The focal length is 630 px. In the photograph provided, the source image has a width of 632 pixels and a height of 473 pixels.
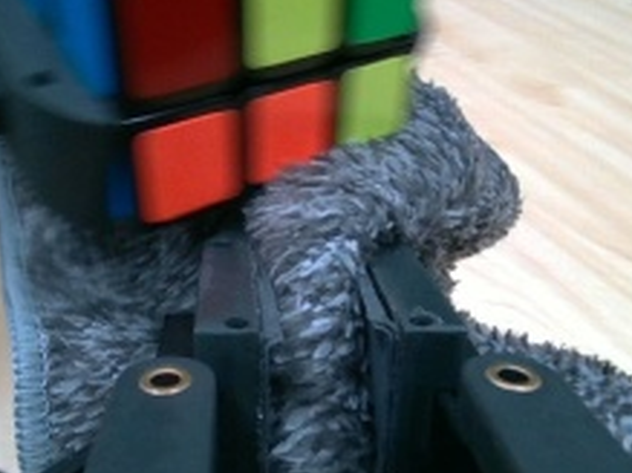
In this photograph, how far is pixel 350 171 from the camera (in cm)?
9.1

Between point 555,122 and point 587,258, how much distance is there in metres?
0.116

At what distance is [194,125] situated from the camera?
87 mm

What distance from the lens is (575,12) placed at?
498mm

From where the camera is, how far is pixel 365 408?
0.086 m

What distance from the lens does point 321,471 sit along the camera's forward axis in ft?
0.267

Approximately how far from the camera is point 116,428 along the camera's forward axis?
0.060m

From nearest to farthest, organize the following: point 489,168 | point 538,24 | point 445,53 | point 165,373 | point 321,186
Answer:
1. point 165,373
2. point 321,186
3. point 489,168
4. point 445,53
5. point 538,24

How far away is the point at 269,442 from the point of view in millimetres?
82

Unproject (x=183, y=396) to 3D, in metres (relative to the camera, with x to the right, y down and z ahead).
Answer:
(-0.014, 0.017, 0.065)

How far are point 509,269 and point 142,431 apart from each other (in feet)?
0.796

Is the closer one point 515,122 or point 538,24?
point 515,122

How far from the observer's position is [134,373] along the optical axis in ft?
0.225

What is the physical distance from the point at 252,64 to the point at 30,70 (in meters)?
0.031

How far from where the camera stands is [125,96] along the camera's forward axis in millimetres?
79

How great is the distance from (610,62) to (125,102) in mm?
429

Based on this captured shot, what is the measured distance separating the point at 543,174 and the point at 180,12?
29.0 cm

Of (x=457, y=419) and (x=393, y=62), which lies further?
(x=393, y=62)

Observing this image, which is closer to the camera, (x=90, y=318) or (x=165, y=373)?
(x=165, y=373)

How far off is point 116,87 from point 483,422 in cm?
5.9

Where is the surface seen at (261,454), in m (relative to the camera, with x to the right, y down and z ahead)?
(-0.007, 0.027, 0.078)

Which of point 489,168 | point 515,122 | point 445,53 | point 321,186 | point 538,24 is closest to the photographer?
point 321,186

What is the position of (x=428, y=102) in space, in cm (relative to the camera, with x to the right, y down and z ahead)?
(1.8, -2.2, 10.7)
